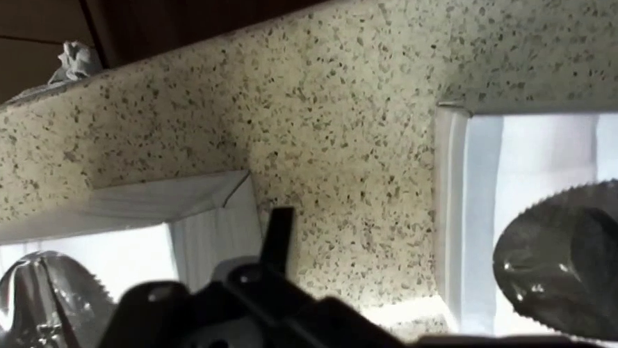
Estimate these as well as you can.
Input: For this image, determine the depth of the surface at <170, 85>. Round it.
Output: 0.34 m
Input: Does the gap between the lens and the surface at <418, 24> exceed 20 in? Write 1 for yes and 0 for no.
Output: 0
